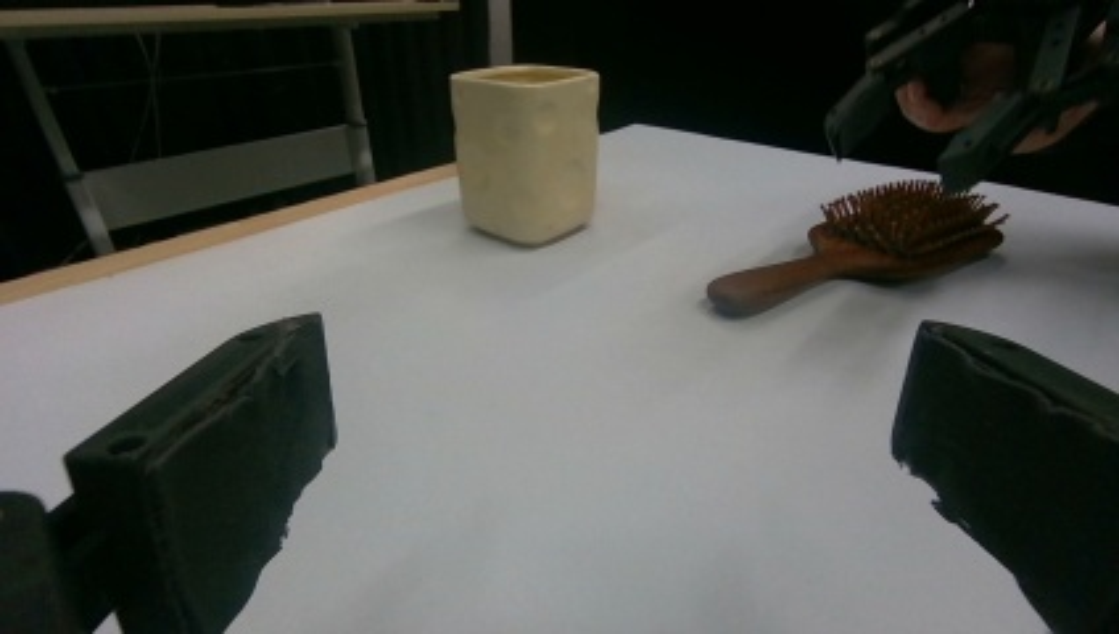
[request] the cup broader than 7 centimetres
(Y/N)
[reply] Y
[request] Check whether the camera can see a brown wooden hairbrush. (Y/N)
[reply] Y
